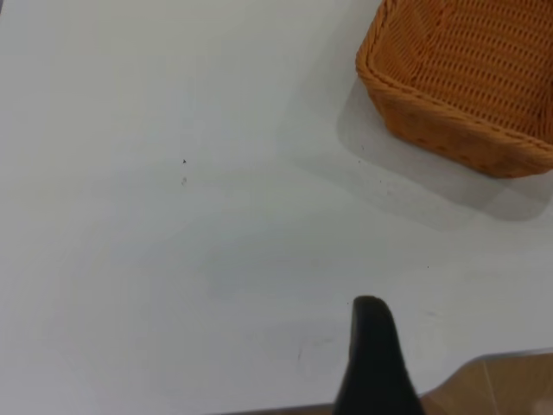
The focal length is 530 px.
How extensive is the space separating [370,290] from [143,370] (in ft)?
0.63

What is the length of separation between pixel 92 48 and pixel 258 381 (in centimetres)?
39.8

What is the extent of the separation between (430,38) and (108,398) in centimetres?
44.3

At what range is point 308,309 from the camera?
0.43 m

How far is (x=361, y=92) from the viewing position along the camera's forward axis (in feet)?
1.76

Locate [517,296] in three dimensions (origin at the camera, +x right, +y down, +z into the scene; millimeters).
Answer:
(189, 66, 430)

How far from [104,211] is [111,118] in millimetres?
105

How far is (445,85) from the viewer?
521 millimetres

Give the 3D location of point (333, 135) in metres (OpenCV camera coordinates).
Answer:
(0.050, -0.076, 0.512)

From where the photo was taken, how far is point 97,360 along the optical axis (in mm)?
423

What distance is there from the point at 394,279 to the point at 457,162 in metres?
0.13

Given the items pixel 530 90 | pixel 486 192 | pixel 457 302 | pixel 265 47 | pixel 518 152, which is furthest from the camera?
pixel 265 47

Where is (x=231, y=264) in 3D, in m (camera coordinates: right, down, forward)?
(-0.044, 0.044, 0.454)

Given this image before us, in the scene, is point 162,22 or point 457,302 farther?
point 162,22

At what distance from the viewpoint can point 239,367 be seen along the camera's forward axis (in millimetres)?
414

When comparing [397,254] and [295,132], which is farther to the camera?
[295,132]

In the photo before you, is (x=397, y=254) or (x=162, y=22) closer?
(x=397, y=254)

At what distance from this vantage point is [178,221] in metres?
0.48

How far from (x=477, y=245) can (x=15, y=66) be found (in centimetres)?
50.1

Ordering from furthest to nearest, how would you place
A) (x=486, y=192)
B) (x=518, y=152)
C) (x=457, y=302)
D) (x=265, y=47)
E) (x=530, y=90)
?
1. (x=265, y=47)
2. (x=530, y=90)
3. (x=486, y=192)
4. (x=457, y=302)
5. (x=518, y=152)

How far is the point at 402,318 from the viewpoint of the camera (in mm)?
425

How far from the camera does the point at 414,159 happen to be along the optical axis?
49.5cm

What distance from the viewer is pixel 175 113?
533 mm
